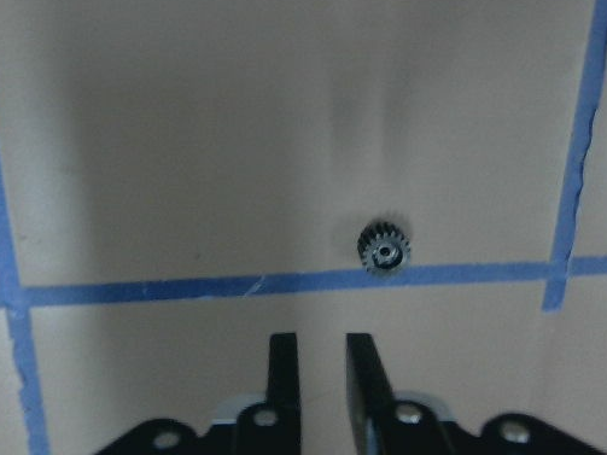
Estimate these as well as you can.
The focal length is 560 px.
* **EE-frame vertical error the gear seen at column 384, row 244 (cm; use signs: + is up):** 1.6
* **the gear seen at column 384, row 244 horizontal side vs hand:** right
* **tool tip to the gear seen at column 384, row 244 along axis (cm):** 8.1
